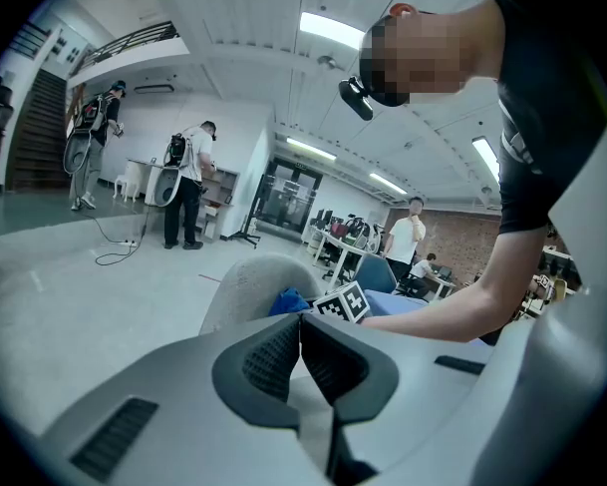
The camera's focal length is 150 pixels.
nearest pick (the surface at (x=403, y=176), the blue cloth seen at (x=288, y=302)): blue cloth seen at (x=288, y=302)
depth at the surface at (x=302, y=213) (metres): 4.72
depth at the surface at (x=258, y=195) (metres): 2.95
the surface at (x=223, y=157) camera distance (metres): 2.43
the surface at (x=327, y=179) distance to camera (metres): 4.58
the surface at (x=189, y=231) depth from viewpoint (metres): 1.80
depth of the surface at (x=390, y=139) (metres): 2.38
